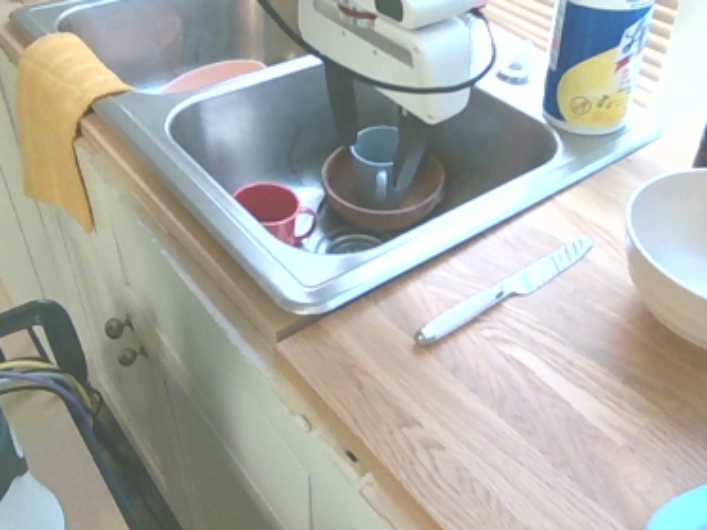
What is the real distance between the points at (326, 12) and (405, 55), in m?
0.109
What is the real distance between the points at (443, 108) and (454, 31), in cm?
5.9
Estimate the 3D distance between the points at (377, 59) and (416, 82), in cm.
5.1
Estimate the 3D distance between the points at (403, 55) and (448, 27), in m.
0.047
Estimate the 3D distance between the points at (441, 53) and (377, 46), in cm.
7.5
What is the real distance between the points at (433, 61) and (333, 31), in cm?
13.8
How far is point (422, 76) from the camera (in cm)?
56.9
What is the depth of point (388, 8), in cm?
54.8
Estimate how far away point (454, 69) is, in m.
0.560
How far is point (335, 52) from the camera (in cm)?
66.3
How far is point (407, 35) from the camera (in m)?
0.551
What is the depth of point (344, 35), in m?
0.640
